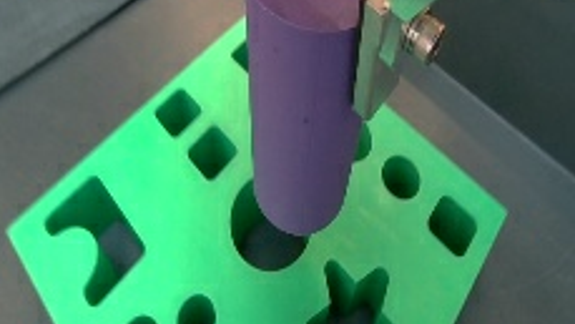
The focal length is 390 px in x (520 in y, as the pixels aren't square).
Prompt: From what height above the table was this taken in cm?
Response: Approx. 27.7 centimeters.

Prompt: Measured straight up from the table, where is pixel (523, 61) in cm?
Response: Approx. 4.9 centimeters.

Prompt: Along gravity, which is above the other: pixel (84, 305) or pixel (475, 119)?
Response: Pixel (84, 305).

